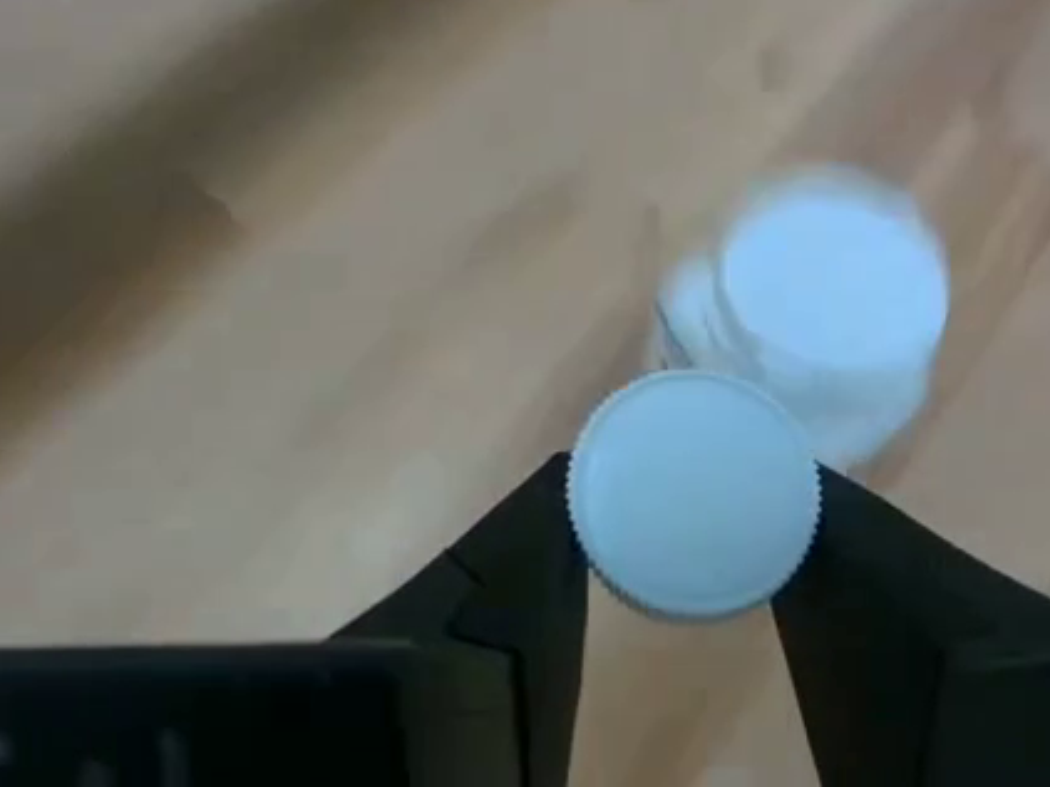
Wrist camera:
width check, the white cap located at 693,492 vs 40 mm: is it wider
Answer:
no
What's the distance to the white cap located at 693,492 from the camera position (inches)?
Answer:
3.3 in
